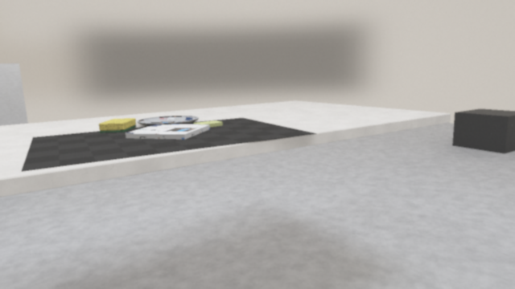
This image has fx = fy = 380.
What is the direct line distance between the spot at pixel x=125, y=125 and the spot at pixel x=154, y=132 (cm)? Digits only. 14.0
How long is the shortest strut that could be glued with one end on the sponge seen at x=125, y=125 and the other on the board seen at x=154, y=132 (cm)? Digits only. 5.7
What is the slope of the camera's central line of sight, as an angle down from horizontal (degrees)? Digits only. 11
